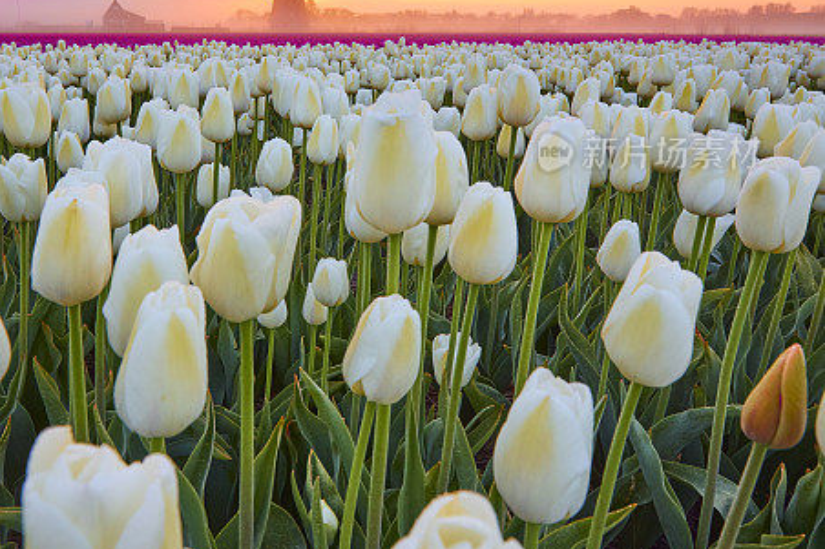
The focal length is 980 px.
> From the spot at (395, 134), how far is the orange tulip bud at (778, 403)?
roughly 21.1 cm
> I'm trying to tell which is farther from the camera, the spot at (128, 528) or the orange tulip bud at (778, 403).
The orange tulip bud at (778, 403) is further.
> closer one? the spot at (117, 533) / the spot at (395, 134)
The spot at (117, 533), I think.
